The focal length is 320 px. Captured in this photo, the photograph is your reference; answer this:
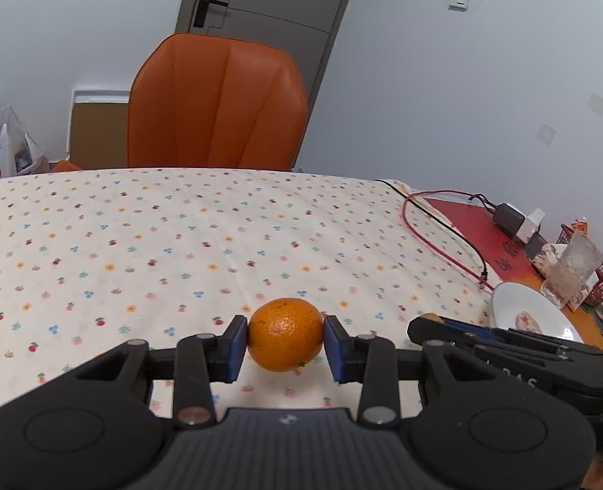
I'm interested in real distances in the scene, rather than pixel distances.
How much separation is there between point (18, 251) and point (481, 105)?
3.942 ft

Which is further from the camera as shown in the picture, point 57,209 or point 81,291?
point 57,209

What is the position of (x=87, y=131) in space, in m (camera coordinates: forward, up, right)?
(1.263, 0.587, -1.082)

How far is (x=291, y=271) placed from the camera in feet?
0.969

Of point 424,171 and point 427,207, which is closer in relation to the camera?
point 427,207

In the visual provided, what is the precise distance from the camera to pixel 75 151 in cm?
128.9

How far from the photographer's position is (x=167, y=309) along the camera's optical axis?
21.9cm

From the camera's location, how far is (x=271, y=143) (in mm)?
843

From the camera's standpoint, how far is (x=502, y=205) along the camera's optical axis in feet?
1.924

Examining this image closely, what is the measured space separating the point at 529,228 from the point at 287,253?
53.4cm

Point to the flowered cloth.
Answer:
(163, 240)

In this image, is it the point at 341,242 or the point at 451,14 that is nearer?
the point at 341,242

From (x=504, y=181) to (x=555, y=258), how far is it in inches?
17.96

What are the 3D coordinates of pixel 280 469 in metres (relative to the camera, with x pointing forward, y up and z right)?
(0.044, -0.039, -0.003)

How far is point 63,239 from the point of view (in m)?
0.232

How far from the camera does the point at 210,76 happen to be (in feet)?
2.491

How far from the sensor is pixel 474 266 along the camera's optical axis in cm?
41.4

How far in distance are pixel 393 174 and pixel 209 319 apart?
1219 millimetres
